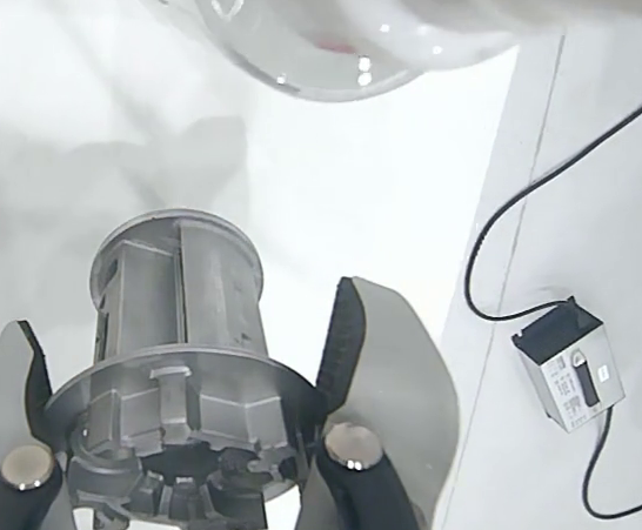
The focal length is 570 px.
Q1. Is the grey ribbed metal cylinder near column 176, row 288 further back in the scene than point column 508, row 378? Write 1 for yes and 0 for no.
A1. 0

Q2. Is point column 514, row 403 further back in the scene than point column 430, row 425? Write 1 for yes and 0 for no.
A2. 1

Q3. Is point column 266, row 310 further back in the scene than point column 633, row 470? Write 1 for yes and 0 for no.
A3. 0

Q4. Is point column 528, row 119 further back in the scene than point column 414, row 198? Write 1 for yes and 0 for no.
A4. 1

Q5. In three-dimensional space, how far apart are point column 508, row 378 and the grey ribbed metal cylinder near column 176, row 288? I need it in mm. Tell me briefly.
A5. Close to 1177 mm.

